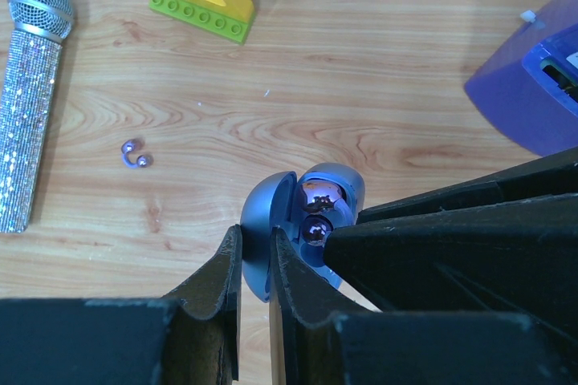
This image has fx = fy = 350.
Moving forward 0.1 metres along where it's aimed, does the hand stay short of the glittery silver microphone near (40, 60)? Yes
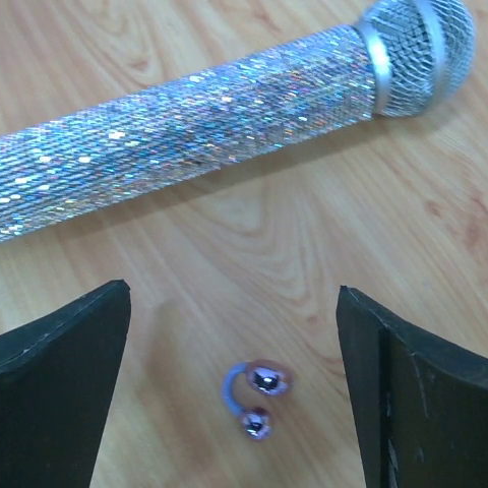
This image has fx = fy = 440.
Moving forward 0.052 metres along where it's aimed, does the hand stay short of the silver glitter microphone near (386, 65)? Yes
